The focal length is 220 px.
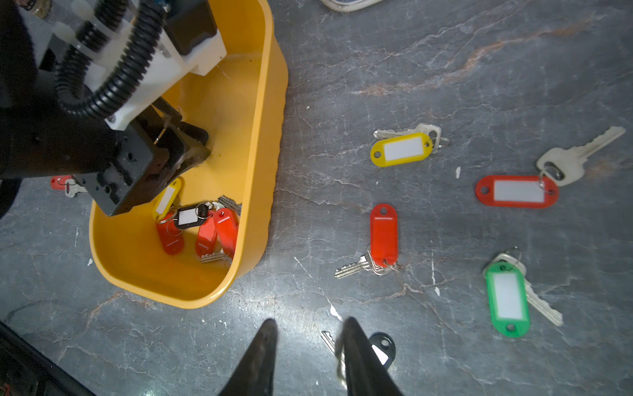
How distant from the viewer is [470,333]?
167 millimetres

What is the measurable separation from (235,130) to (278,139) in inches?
2.43

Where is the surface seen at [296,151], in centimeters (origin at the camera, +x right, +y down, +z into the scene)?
(-1.4, -4.2, 22.1)

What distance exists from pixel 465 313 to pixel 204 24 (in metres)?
0.261

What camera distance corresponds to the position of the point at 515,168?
168mm

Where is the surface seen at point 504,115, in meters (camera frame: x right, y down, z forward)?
(0.152, -0.059, 0.172)

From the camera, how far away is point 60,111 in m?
0.116

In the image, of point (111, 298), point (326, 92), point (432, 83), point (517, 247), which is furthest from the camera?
point (111, 298)

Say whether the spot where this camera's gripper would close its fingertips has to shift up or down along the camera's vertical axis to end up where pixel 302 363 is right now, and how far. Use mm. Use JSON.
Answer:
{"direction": "down", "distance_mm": 90}

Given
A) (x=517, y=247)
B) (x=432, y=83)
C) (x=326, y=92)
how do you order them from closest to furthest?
(x=517, y=247) → (x=432, y=83) → (x=326, y=92)

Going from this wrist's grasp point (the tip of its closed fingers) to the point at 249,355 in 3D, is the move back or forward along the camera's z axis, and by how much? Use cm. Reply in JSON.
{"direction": "back", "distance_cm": 2.5}

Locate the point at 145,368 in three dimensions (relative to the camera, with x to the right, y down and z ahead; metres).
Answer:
(-0.188, 0.183, 0.252)

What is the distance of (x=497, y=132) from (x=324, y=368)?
232 mm

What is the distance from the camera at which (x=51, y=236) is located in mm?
321

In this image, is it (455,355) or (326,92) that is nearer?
(455,355)

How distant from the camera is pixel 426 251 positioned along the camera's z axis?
7.10 inches

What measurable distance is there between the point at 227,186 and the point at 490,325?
25.3 cm

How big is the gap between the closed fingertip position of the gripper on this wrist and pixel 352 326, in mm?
19

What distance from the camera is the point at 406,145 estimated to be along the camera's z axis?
188mm

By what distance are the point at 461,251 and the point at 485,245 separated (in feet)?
0.057

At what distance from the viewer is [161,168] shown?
167 millimetres

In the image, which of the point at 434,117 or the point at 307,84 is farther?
the point at 307,84

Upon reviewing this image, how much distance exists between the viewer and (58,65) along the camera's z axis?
0.113 metres

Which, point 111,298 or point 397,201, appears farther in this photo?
point 111,298

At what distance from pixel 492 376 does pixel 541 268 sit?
0.081 meters

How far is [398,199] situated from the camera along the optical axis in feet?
0.623

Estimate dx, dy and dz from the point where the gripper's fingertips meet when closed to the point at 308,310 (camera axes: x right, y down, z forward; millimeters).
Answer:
(-3, 47, 109)
